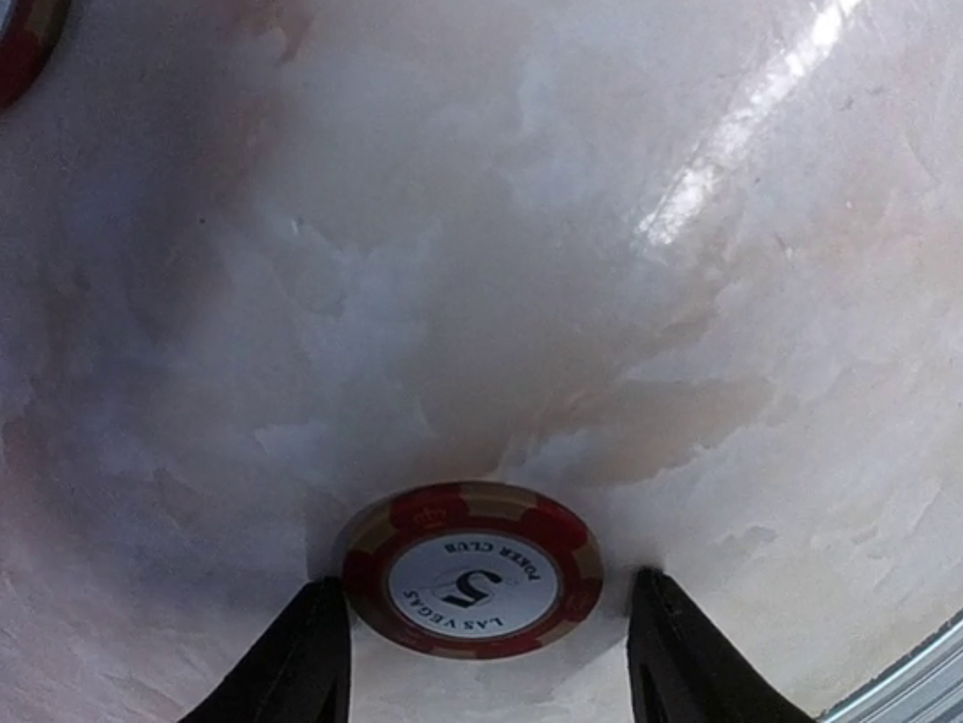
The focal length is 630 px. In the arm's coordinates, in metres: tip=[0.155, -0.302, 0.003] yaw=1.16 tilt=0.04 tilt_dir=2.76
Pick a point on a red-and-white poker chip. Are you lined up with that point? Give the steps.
Red-and-white poker chip: pixel (467, 568)
Where the gripper would land: (486, 608)
Offset right in the image ≈ -0.003 m
Offset up in the image ≈ 0.012 m
Image right, in the arm's axes = (cos(yaw), sin(yaw)) = (cos(1.16), sin(1.16)) = (0.399, 0.917)
Image up, in the arm's axes = (-sin(yaw), cos(yaw)) = (-0.917, 0.399)
Move = offset right × image right + offset up × image up = -0.003 × (0.399, 0.917) + 0.012 × (-0.917, 0.399) = (-0.012, 0.002) m
Target = tip + move = (0.155, -0.302) + (-0.012, 0.002) = (0.143, -0.300) m
Length of the move = √((-0.012)² + 0.002²) = 0.012 m
Lined up (within 0.02 m)? 0.012 < 0.02, so yes
